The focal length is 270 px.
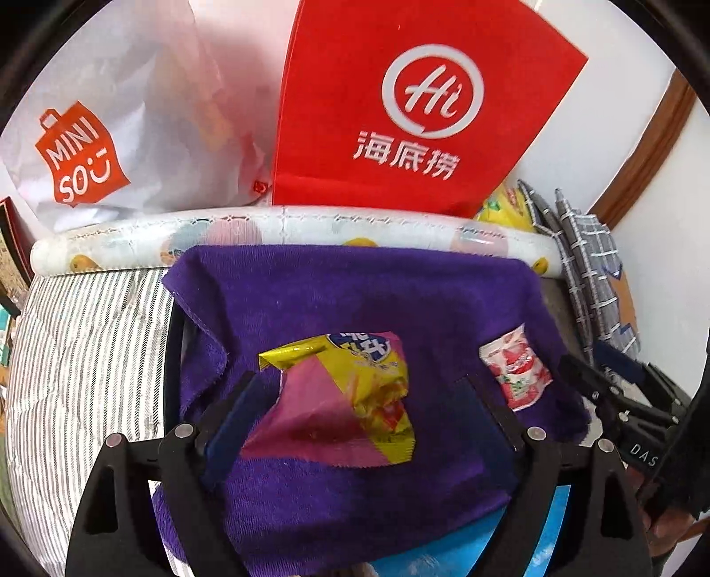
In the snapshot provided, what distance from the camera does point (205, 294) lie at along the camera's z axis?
16.6 centimetres

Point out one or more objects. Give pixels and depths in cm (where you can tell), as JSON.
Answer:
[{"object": "rolled fruit-printed plastic sheet", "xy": [283, 231], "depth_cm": 18.9}, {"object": "striped grey bedcover", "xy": [88, 355]}, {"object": "orange logo", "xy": [83, 164]}, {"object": "purple terry towel", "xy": [356, 301], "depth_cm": 21.6}]

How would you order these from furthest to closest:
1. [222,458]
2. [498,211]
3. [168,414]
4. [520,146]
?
[498,211] > [520,146] > [168,414] > [222,458]

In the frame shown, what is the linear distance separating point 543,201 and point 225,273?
448 mm

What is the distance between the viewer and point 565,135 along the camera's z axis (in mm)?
302

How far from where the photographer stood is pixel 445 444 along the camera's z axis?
0.573 feet

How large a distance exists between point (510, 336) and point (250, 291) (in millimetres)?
224

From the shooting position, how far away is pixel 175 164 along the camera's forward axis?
148mm

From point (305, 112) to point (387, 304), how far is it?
0.168 meters

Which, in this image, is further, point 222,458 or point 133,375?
point 133,375

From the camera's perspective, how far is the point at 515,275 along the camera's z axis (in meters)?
0.265

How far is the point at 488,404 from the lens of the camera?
0.274 feet

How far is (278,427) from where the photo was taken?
10.9 centimetres

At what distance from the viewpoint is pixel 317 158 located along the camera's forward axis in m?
0.205

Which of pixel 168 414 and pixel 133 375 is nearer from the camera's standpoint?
pixel 168 414

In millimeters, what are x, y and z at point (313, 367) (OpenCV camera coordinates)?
(-22, 31, 125)

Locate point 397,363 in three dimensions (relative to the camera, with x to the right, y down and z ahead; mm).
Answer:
(20, 32, 143)

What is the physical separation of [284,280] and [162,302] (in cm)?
10.5
